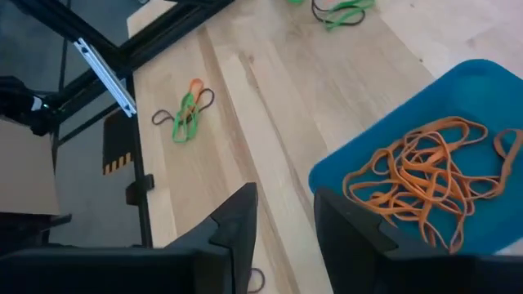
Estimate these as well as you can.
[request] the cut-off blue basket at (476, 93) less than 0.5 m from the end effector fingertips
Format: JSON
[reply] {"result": true}
